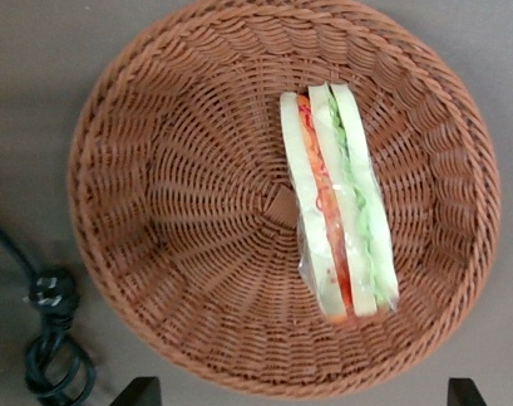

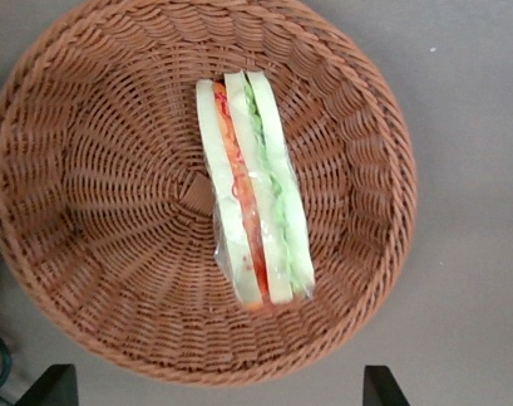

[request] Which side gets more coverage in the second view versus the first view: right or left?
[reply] right
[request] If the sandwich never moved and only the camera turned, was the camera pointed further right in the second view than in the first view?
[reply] yes
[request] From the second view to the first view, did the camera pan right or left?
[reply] left
